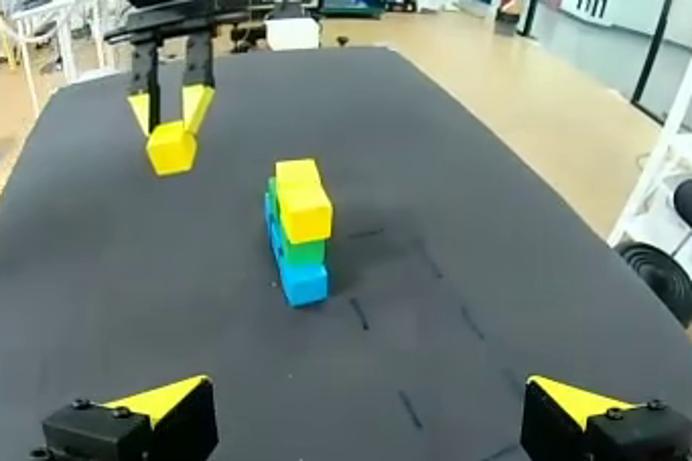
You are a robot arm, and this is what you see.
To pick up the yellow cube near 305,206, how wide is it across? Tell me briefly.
Around 3.5 cm, I'd say.
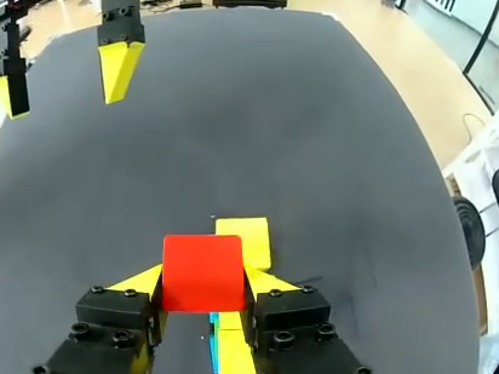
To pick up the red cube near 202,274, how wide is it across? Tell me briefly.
Around 3.0 cm, I'd say.
